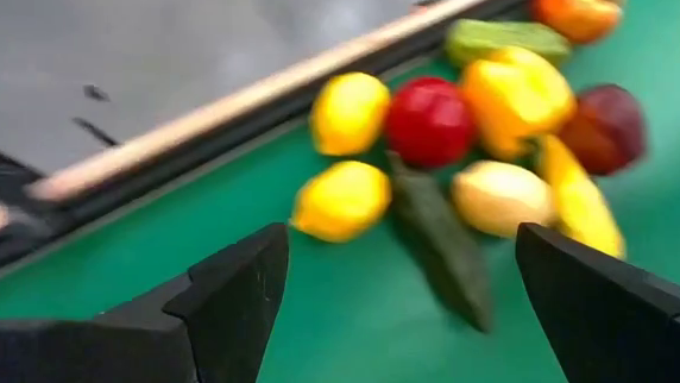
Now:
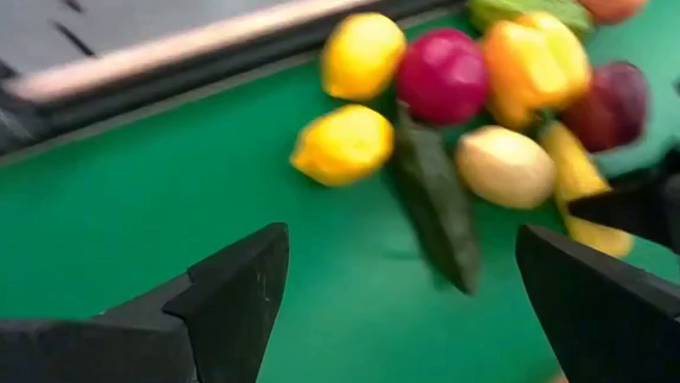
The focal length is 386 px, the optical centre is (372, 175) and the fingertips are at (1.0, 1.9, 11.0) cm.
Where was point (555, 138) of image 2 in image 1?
[550, 164]
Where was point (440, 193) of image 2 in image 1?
[442, 234]
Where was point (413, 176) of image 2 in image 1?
[413, 222]
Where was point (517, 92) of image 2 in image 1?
[503, 125]
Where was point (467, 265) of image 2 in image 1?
[479, 302]
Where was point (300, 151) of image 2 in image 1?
[299, 213]
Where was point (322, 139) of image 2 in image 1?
[318, 199]
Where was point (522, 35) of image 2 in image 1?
[497, 72]
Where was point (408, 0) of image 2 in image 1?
[389, 53]
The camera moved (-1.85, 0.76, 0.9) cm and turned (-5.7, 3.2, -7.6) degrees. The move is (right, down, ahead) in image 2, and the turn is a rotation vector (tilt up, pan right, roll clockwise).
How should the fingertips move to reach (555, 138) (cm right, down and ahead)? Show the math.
Match in image 1: (550, 164)
Lens distortion: small
With the camera's turn undone = (550, 164) rotated by (5.7, -3.2, 7.6) degrees = (528, 148)
Disparity in x = 528 - 555 = -27 px
Pixels from centre = 528 - 372 = 156 px
Depth = (focal length * move right - pixels from centre * move ahead) / disparity = (386 * (-1.85) - 156 * 0.9) / (-27) = (-714.1 - 140.4) / (-27) = -854.5 / (-27) = 31.6 cm
Right of the camera = (x - centre x) * depth / focal length = (555 - 372) * 31.6 / 386 = 15.0 cm
Down from the camera = (y - centre y) * depth / focal length = (138 - 175) * 31.6 / 386 = -3.0 cm
Offset = (right, down, depth) - fingertips = (15.0, -3.0, 31.6) - (1.0, 1.9, 11.0) = (14.0, -4.9, 20.6) cm
Is that point where the fingertips would close? no
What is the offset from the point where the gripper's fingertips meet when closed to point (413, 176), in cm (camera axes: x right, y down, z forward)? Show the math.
Match in image 1: (413, 222)
Lens distortion: small
With the camera's turn undone = (413, 222) rotated by (5.7, -3.2, 7.6) degrees = (387, 187)
Disparity in x = 387 - 413 = -26 px
Pixels from centre = 387 - 372 = 15 px
Depth = (focal length * move right - pixels from centre * move ahead) / disparity = (386 * (-1.85) - 15 * 0.9) / (-26) = (-714.1 - 13.5) / (-26) = -727.6 / (-26) = 28.0 cm
Right of the camera = (x - centre x) * depth / focal length = (413 - 372) * 28.0 / 386 = 3.0 cm
Down from the camera = (y - centre y) * depth / focal length = (176 - 175) * 28.0 / 386 = 0.1 cm
Offset = (right, down, depth) - fingertips = (3.0, 0.1, 28.0) - (1.0, 1.9, 11.0) = (2.0, -1.8, 17.0) cm
Is that point where the fingertips would close? no
